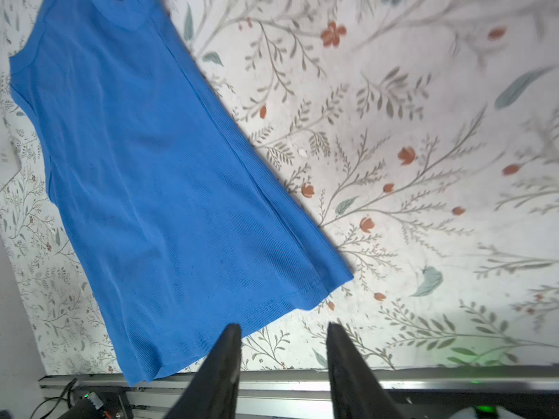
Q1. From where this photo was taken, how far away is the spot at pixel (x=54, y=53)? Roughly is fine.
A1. 0.35 m.

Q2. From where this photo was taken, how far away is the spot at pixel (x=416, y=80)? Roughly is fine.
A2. 0.16 m.

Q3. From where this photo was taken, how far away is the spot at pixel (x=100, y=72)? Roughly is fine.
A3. 0.30 m.

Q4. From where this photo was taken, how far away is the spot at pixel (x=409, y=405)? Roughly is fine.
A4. 0.18 m.

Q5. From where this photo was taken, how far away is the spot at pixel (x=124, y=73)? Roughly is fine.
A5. 0.28 m.

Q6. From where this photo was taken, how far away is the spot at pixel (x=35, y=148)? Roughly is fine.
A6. 0.44 m.

